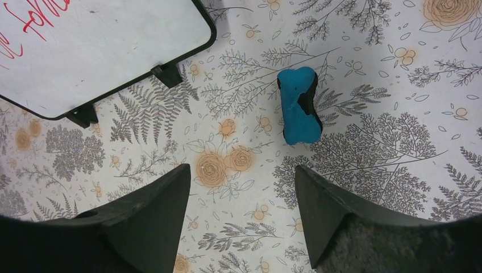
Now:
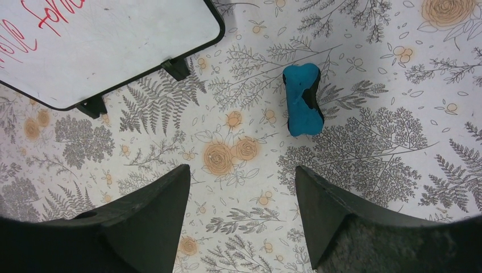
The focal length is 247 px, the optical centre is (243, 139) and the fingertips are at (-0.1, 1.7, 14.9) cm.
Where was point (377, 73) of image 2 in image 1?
[378, 77]
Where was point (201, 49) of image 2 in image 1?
[192, 54]
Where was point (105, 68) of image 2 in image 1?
[94, 75]
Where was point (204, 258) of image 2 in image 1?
out of view
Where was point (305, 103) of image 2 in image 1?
[301, 109]
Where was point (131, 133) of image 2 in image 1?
[121, 143]
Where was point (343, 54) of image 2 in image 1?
[341, 57]
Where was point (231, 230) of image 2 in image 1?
[225, 247]
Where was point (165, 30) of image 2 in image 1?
[154, 35]
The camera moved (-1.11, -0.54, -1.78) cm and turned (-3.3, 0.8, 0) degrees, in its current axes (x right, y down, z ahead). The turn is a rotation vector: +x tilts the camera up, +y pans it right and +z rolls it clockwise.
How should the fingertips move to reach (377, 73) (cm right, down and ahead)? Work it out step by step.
Match in image 1: (378, 77)
Lens distortion: small
With the camera's turn undone = (378, 77) rotated by (3.3, -0.8, 0) degrees = (376, 62)
Disparity in y = 62 - 73 = -11 px
Pixels from centre = 62 - 139 = -77 px
Depth = (focal length × move down - pixels from centre × move ahead) / disparity = (247 × (-0.54) - (-77) × (-1.78)) / (-11) = (-133.38 - 137.06) / (-11) = -270.44 / (-11) = 24.6 cm
Right of the camera ≈ 13.6 cm
Down from the camera ≈ -6.6 cm
Offset = (right, down, depth) - fingertips = (13.6, -6.6, 24.6) - (-0.1, 1.7, 14.9) = (13.7, -8.3, 9.7) cm
Is that point where the fingertips would close? no
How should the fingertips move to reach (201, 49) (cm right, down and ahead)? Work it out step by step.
Match in image 1: (192, 54)
Lens distortion: small
With the camera's turn undone = (192, 54) rotated by (3.3, -0.8, 0) degrees = (187, 37)
Disparity in x = 187 - 201 = -14 px
Pixels from centre = 187 - 243 = -56 px
Depth = (focal length × move right - pixels from centre × move ahead) / disparity = (247 × (-1.11) - (-56) × (-1.78)) / (-14) = (-274.17 - 99.68) / (-14) = -373.85 / (-14) = 26.7 cm
Right of the camera = (x - centre x) × depth / focal length = (201 - 243) × 26.7 / 247 = -4.5 cm
Down from the camera = (y - centre y) × depth / focal length = (49 - 139) × 26.7 / 247 = -9.7 cm
Offset = (right, down, depth) - fingertips = (-4.5, -9.7, 26.7) - (-0.1, 1.7, 14.9) = (-4.4, -11.4, 11.8) cm
Is that point where the fingertips would close? no
